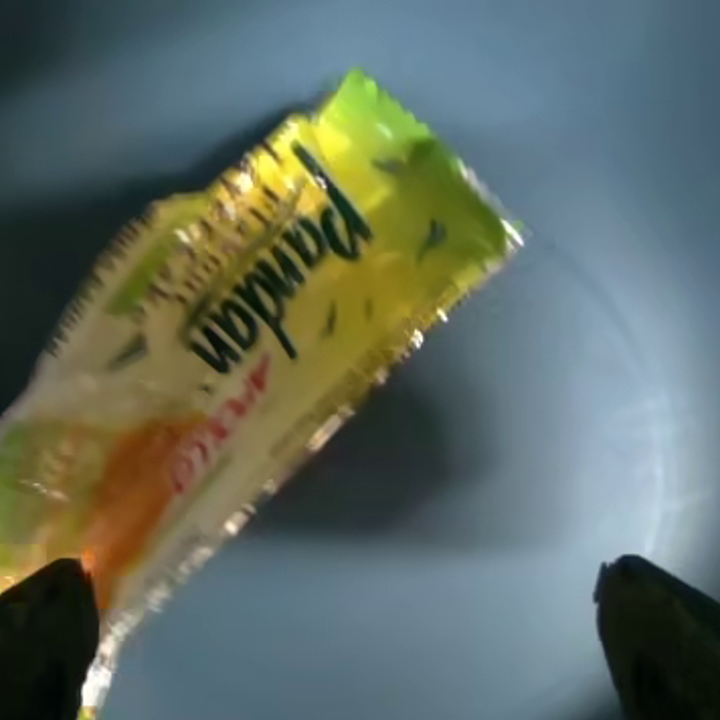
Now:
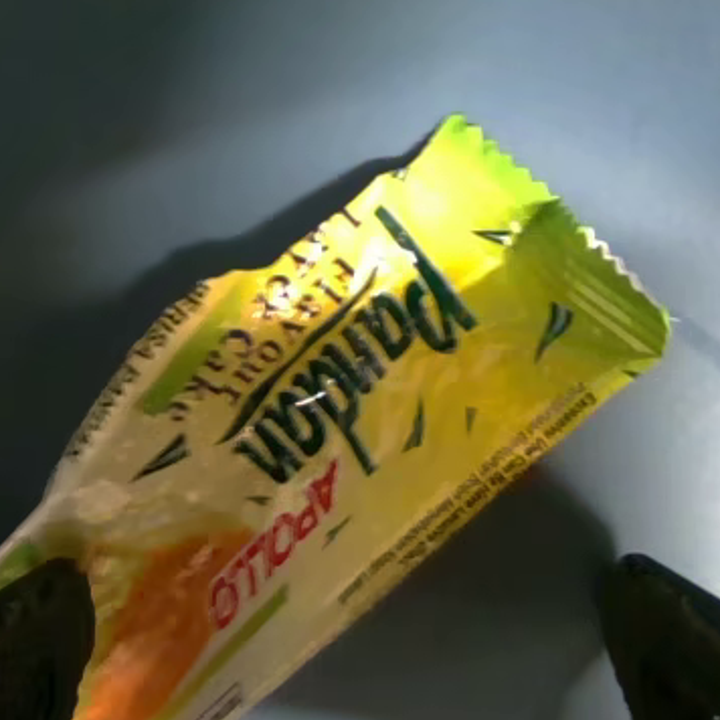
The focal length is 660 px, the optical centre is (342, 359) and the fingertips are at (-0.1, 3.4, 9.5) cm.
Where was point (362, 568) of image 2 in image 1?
[289, 429]
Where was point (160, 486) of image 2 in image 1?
[126, 377]
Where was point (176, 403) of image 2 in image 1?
[137, 307]
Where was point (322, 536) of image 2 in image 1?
[258, 412]
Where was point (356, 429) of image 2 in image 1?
[283, 326]
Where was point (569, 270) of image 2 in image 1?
[443, 192]
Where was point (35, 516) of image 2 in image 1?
[24, 401]
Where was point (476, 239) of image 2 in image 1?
[374, 171]
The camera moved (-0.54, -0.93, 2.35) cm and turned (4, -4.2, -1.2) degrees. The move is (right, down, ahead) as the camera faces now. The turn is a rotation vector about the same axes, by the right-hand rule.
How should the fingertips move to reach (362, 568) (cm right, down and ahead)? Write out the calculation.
Match in image 1: (289, 429)
Lens distortion: small
Without the rotation = (289, 429) rotated by (-4, 4.2, 1.2) degrees = (335, 475)
Shift in y = 475 − 568 = -93 px
Pixels from centre = 475 − 359 = 116 px
Depth = (focal length × move down − pixels from centre × move ahead) / shift = (660 × (-0.93) − 116 × 2.35) / (-93) = (-613.8 − 272.6) / (-93) = -886.4 / (-93) = 9.5 cm
Right of the camera = (x − centre x) × depth / focal length = (362 − 342) × 9.5 / 660 = 0.3 cm
Down from the camera = (y − centre y) × depth / focal length = (568 − 359) × 9.5 / 660 = 3.0 cm
Offset = (right, down, depth) − fingertips = (0.3, 3.0, 9.5) − (-0.1, 3.4, 9.5) = (0.4, -0.4, 0.0) cm
Between the fingers? yes
